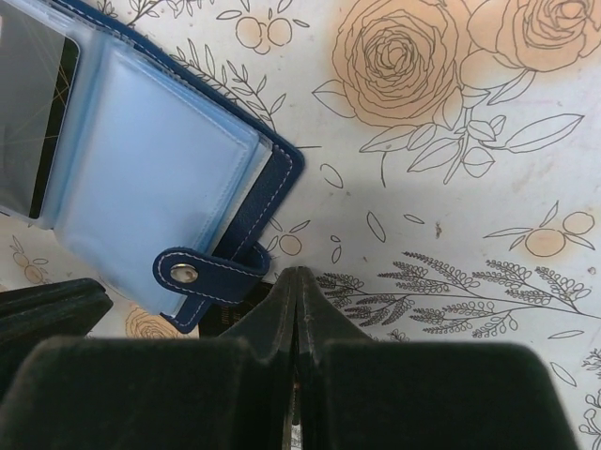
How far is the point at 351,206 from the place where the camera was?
0.134m

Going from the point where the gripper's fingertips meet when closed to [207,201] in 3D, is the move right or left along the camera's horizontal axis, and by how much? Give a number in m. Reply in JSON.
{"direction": "left", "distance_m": 0.033}

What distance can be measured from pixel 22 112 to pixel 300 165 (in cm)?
10.7

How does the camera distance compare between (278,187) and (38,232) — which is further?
(38,232)

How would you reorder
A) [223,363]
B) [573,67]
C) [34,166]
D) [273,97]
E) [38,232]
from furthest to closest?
[38,232] > [34,166] > [273,97] > [573,67] > [223,363]

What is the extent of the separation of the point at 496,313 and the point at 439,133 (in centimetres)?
7.1

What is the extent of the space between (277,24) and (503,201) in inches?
3.63

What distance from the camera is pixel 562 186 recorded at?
11.3cm

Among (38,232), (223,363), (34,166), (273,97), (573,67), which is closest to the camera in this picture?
(223,363)

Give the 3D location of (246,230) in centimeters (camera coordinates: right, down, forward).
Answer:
(-2.1, 0.1, 14.3)

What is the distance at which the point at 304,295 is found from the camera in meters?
0.110

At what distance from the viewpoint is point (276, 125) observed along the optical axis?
0.423 ft

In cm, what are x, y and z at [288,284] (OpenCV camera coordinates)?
(-0.4, 1.8, 12.1)

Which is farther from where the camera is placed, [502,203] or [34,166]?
[34,166]

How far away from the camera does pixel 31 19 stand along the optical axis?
0.120 metres

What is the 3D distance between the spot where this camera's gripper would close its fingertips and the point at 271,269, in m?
0.012

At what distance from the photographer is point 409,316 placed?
0.480ft

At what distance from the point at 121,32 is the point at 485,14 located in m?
0.117

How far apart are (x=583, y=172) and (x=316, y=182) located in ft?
0.273

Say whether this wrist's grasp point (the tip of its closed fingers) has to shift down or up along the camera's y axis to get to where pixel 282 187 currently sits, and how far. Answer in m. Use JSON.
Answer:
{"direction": "up", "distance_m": 0.035}

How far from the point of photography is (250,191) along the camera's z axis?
0.449ft

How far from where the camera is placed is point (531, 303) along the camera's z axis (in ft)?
0.429

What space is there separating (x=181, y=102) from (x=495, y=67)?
99 millimetres

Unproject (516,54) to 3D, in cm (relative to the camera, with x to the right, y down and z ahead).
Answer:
(6.1, -4.9, 10.2)

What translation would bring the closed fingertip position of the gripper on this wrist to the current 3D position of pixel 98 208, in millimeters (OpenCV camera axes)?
(-82, -28, 2)

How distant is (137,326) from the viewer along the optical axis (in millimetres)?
193

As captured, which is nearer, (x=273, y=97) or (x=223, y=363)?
(x=223, y=363)
